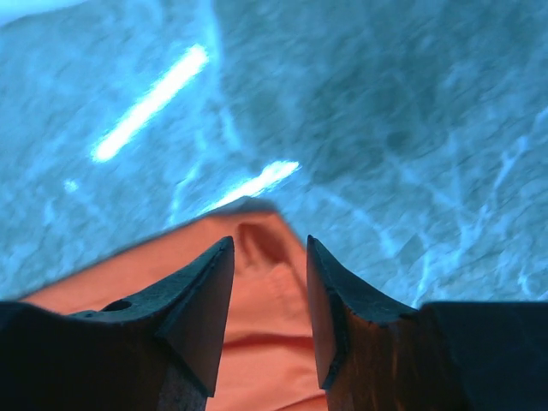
[request] how far is the orange cloth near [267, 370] off the gripper centerline, left or right?
[reply] 5 mm left
[request] I want to know how far the orange cloth is from the camera.
[reply] 256 mm
